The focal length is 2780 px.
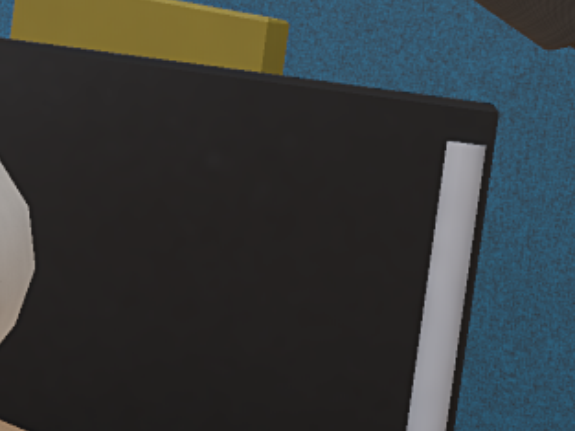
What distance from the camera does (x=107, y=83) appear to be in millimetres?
2002

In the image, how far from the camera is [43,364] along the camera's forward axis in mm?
2026

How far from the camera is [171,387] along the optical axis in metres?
2.024

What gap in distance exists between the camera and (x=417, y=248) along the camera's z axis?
2007 mm

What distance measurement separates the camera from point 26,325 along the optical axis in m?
2.024

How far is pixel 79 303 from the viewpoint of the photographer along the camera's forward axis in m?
2.020

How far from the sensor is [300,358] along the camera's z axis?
6.623 feet
